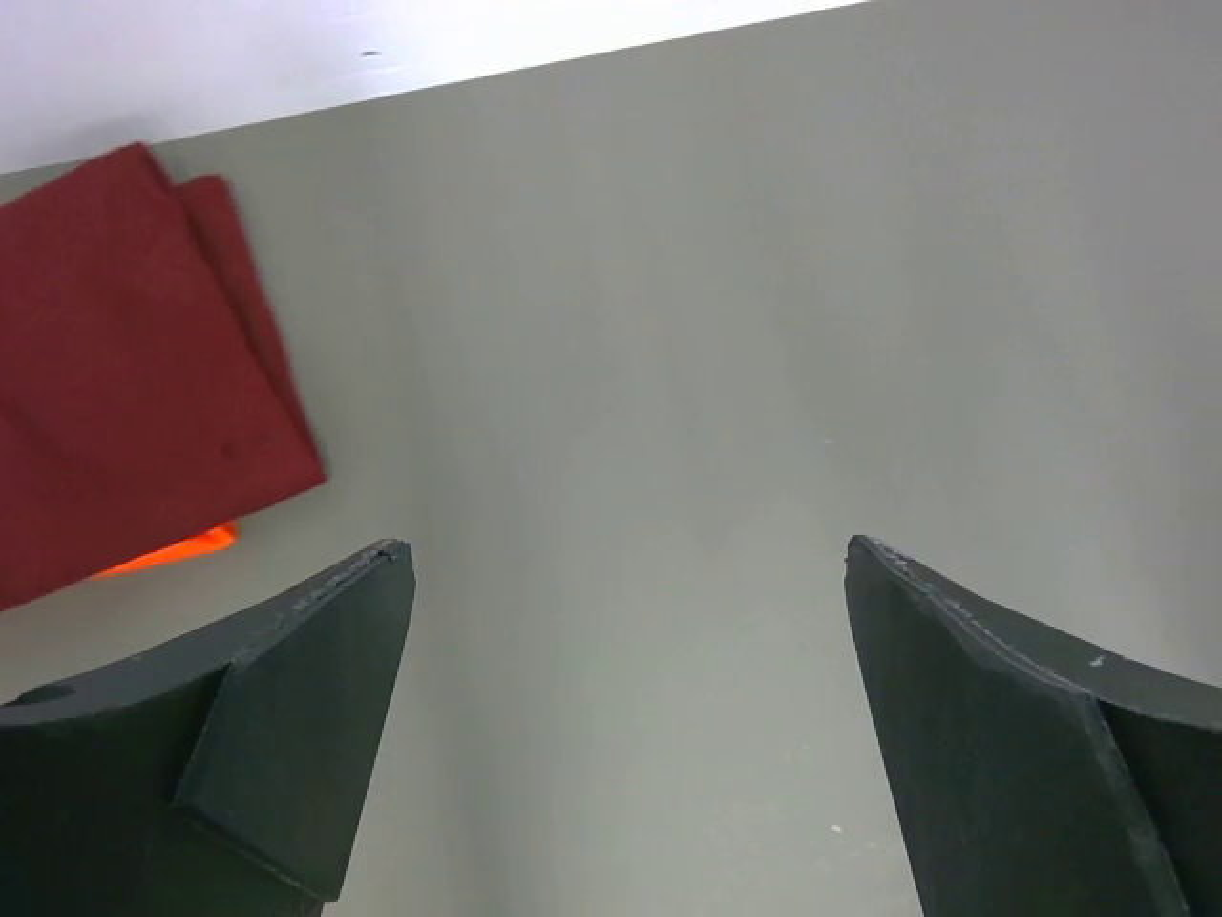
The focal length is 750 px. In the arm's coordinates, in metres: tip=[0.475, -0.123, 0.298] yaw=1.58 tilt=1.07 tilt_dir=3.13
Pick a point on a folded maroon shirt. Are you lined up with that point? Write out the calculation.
Folded maroon shirt: pixel (134, 365)
Spot straight below the gripper: (617, 589)
Gap right in the picture ≈ -0.256 m
Gap up in the picture ≈ 0.116 m
Picture right, in the arm's axes = (cos(yaw), sin(yaw)) = (cos(1.58), sin(1.58)) = (-0.009, 1.000)
Picture up, in the arm's axes = (-sin(yaw), cos(yaw)) = (-1.000, -0.009)
Move = gap right · picture right + gap up · picture up = -0.256 · (-0.009, 1.000) + 0.116 · (-1.000, -0.009) = (-0.114, -0.257) m
Goal = tip + move = (0.475, -0.123) + (-0.114, -0.257) = (0.361, -0.380) m
Length of the move = √((-0.114)² + (-0.257)²) = 0.281 m
Lined up (within 0.02 m)? 0.281 ≥ 0.02, so no
